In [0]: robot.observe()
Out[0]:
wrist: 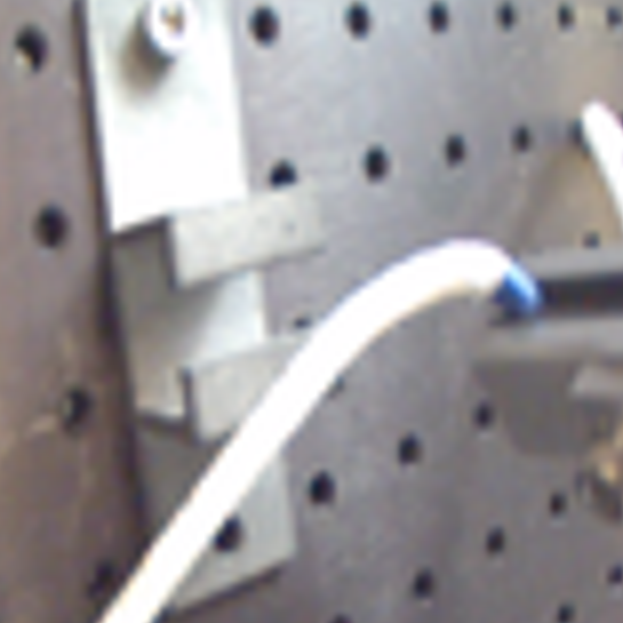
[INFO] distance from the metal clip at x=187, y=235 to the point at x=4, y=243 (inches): 1.4
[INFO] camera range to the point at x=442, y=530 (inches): 7.5
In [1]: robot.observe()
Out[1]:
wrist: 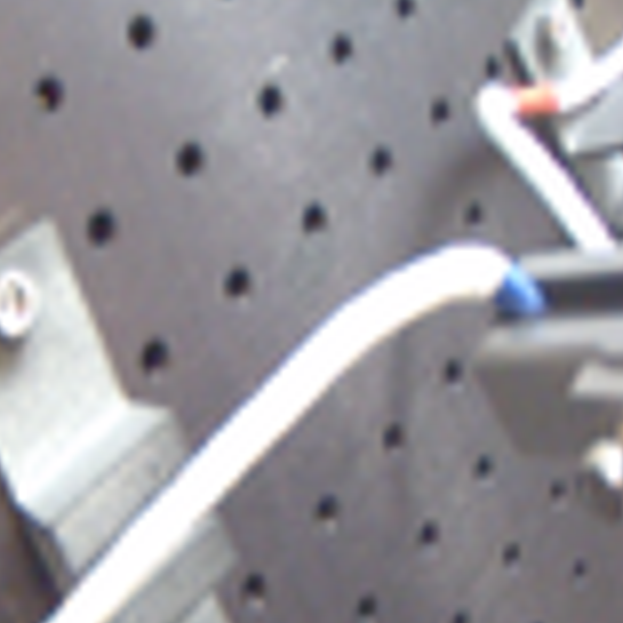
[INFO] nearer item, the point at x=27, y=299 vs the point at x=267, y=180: point at x=27, y=299
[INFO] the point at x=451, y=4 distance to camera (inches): 9.1
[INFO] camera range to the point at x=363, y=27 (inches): 8.5
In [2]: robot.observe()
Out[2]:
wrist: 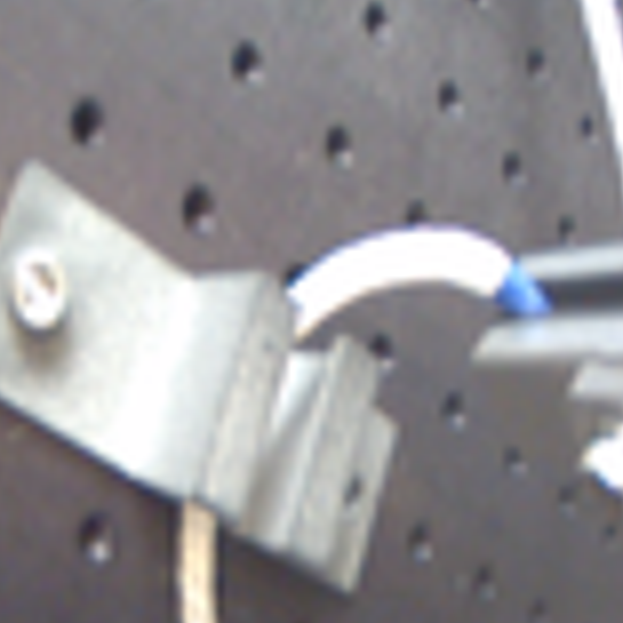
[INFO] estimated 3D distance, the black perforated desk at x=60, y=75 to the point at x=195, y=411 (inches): 2.0
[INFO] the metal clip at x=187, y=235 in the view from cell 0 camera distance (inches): 5.0
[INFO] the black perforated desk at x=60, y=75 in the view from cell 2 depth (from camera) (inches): 5.5
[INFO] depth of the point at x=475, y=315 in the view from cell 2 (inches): 7.7
